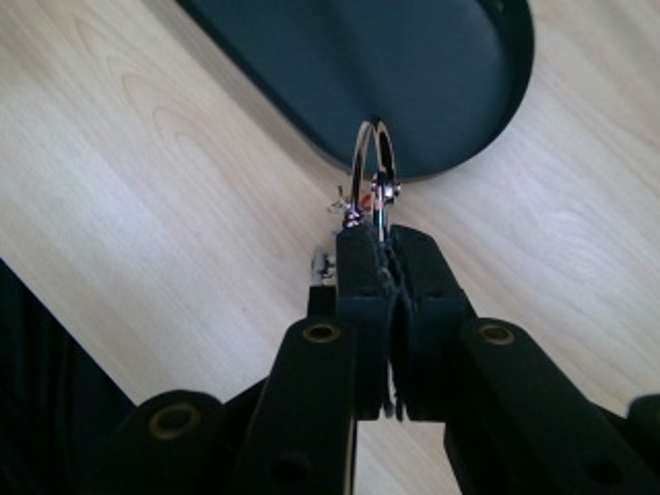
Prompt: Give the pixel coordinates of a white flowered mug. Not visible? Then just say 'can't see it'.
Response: can't see it

